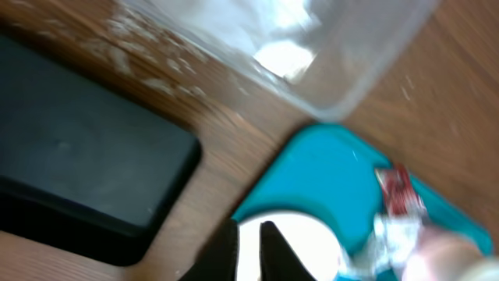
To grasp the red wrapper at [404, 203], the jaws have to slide right.
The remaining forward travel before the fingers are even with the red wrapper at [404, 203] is 19.3 centimetres.
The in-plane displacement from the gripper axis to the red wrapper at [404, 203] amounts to 20.3 centimetres right and 14.8 centimetres down.
